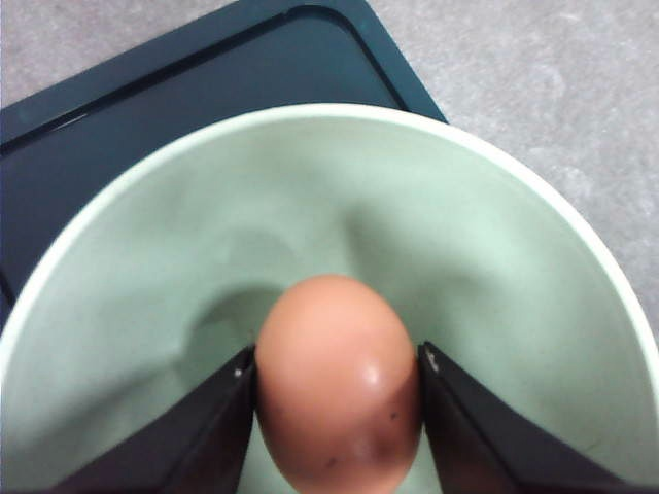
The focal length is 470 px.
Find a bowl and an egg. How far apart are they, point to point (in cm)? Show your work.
Bowl: pixel (163, 278), depth ≈ 12.1 cm
Egg: pixel (340, 401), depth ≈ 9.8 cm
Offset across the image ≈ 5.2 cm
Depth offset = 12.1 - 9.8 = 2.3 cm
Total distance = √(offset across the image² + depth offset²) = √(5.2² + 2.3²) = 5.7 cm
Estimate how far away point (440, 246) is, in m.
0.129
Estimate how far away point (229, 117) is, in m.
0.167
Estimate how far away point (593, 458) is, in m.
0.106
